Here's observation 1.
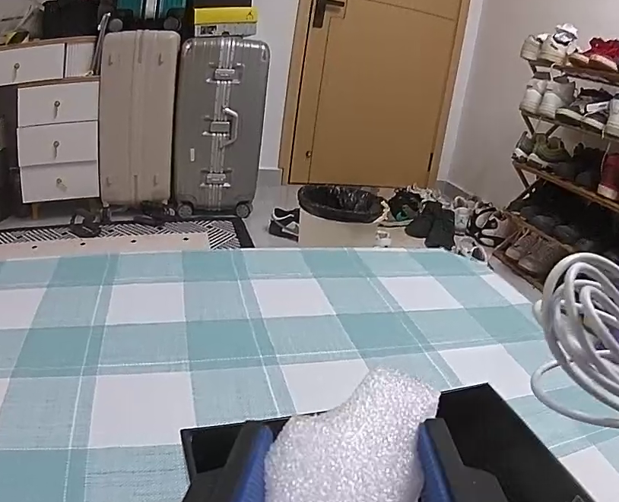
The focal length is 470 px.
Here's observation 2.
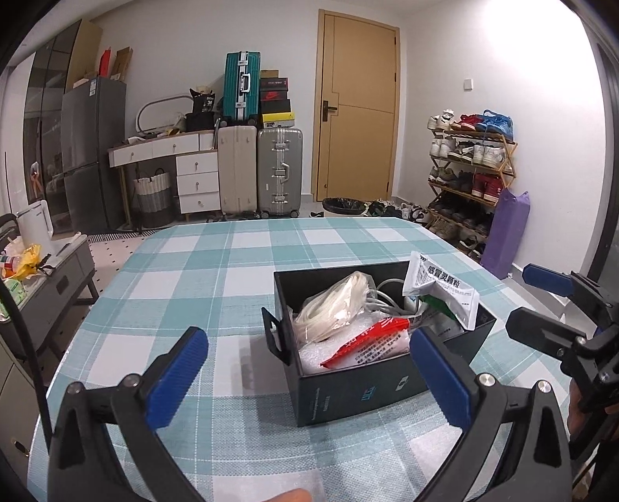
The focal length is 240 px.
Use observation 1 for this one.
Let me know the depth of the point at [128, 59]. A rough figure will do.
1.6 m
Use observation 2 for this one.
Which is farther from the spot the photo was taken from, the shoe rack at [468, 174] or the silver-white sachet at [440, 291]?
the shoe rack
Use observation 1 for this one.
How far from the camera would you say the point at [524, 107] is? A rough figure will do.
1.6 m
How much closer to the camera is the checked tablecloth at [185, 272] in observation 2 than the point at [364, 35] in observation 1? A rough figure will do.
1.9 m
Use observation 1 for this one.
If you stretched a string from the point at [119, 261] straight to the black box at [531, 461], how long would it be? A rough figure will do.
0.5 m
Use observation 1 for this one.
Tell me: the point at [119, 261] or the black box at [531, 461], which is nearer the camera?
the black box at [531, 461]
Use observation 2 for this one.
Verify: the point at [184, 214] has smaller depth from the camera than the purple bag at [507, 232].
no
